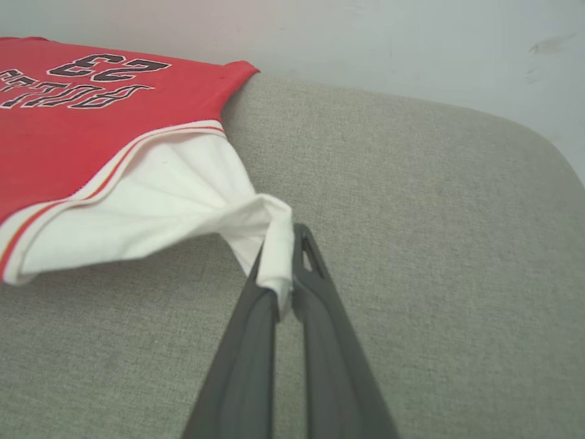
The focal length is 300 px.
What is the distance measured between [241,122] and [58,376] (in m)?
0.219

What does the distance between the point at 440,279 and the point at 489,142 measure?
0.178 meters

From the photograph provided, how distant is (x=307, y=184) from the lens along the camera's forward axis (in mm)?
229

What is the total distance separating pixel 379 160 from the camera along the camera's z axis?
25.5 cm

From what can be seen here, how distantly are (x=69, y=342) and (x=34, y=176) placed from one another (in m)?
0.109

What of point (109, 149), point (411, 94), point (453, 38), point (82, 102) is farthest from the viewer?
point (411, 94)

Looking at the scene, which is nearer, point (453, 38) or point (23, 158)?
point (23, 158)

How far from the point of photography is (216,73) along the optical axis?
310mm

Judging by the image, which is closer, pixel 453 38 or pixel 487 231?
pixel 487 231

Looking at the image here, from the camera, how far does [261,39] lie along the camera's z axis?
446mm

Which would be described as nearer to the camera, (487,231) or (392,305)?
(392,305)

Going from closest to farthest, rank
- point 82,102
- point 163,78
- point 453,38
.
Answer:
point 82,102 → point 163,78 → point 453,38

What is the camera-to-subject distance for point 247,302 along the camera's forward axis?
0.071 meters

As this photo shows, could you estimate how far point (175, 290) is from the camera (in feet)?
0.569

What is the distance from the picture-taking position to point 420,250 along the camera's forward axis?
8.20 inches

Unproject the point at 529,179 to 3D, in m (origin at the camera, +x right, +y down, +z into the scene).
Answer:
(0.217, -0.036, 0.270)

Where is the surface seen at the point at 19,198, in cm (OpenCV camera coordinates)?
(-16.0, -1.2, 16.5)

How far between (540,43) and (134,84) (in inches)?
20.19

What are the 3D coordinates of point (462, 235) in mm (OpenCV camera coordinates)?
(125, 12, 221)

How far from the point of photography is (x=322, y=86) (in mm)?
329

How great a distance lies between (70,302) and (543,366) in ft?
0.919

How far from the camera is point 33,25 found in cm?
46.9

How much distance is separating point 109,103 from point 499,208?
13.20 inches
